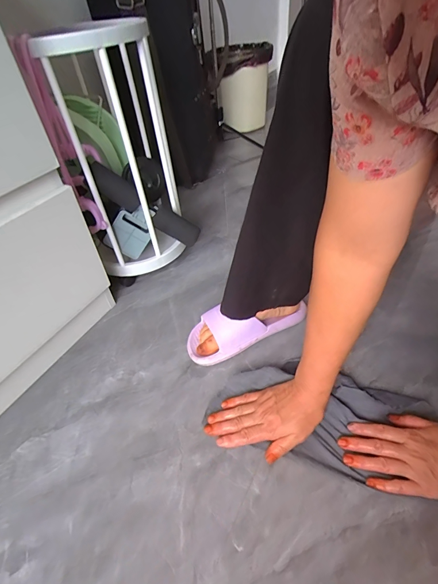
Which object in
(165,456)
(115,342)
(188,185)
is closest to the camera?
(165,456)

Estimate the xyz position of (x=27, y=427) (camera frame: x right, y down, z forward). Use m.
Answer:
(-0.311, 0.220, 0.530)

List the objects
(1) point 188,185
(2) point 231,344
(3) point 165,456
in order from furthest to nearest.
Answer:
(1) point 188,185 > (2) point 231,344 > (3) point 165,456

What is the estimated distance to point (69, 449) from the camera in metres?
0.496

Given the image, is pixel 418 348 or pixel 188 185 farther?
pixel 188 185

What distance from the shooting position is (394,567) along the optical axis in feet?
1.200

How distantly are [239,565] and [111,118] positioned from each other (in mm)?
856

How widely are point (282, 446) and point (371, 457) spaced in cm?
11.8

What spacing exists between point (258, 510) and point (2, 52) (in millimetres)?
562

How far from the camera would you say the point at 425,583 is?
35.3 cm

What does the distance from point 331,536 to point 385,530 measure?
0.065m

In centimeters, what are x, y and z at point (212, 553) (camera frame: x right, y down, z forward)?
(-0.7, 31.3, 39.0)

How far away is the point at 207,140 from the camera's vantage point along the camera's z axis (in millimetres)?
1074

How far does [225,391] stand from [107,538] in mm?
246

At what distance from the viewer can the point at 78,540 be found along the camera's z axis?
41.3 cm

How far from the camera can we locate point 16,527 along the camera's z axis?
0.428 meters

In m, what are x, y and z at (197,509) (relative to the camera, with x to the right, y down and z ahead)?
(-0.028, 0.284, 0.424)

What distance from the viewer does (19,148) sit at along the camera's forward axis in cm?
50.8

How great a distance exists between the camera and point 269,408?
0.477 meters

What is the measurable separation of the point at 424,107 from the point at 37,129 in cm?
51.7

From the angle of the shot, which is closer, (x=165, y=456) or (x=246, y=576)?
(x=246, y=576)

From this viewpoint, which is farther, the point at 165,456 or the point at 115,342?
the point at 115,342

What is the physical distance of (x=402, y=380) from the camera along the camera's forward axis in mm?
534
